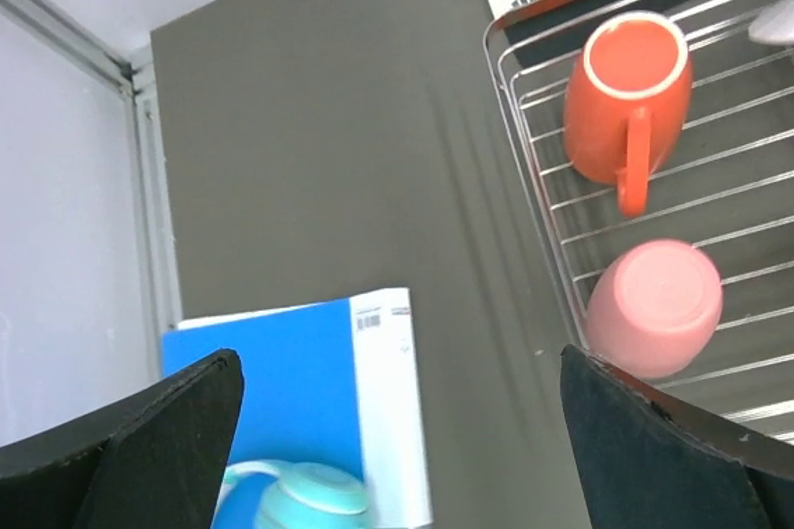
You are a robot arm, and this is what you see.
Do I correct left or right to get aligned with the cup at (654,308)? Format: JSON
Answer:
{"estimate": "right"}
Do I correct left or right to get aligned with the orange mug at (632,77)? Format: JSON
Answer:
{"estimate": "right"}
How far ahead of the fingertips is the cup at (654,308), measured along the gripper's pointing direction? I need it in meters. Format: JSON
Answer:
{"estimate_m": 0.096}
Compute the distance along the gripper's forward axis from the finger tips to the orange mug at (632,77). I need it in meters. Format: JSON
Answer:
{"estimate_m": 0.221}
